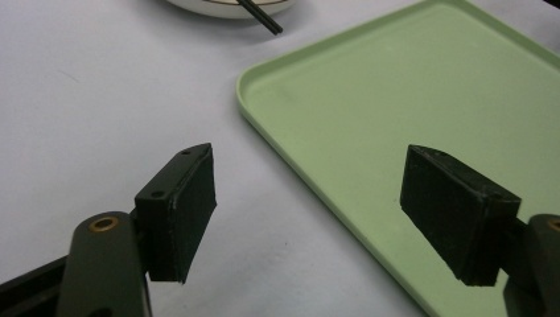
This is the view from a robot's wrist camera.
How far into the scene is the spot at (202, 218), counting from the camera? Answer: Around 89 millimetres.
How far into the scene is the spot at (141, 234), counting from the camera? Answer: Around 69 millimetres.
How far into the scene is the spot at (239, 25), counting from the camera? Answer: Around 271 millimetres.
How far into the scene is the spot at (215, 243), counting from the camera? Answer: Around 156 millimetres.
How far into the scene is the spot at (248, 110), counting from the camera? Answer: Around 199 millimetres.
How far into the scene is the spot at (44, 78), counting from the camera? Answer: Around 195 millimetres.
